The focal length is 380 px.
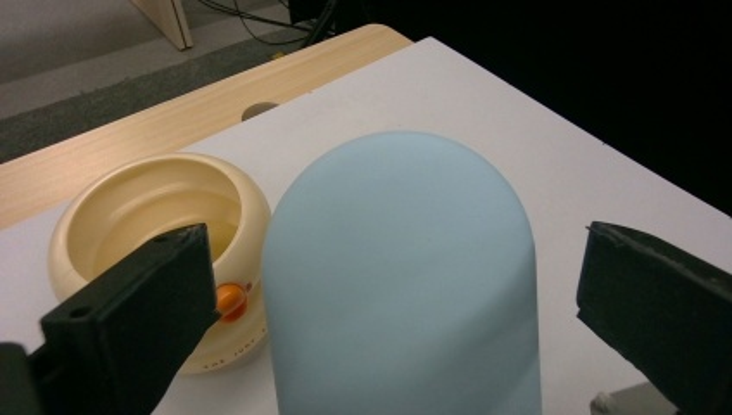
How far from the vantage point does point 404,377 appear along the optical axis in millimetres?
88

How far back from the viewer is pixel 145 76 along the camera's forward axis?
4.662ft

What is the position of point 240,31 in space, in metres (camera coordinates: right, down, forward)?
(-0.562, -0.788, 1.670)

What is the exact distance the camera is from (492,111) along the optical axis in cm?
41.9

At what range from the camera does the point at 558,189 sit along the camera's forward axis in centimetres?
35.8

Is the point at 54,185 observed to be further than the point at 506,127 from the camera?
No

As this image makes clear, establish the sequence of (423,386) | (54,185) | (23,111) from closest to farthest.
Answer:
1. (423,386)
2. (54,185)
3. (23,111)

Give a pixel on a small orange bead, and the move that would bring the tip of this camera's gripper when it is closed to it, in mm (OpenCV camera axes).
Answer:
[230,300], offset (-71, 34, 57)

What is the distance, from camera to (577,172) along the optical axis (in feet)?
1.22

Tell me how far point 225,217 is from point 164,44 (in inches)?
65.91

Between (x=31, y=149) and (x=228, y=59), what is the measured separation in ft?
2.45

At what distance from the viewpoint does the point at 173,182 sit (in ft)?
0.71

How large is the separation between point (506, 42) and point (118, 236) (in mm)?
1015

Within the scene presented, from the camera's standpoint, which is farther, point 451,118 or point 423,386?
point 451,118

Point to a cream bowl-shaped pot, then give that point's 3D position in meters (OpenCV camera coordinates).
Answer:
(151, 217), at (-0.130, 0.005, 0.226)

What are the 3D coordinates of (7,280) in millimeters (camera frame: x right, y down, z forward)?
(-248, 50, 258)

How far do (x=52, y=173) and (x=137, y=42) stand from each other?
5.046 ft

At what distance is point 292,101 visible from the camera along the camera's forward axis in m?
0.40

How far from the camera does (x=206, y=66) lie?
4.919 feet
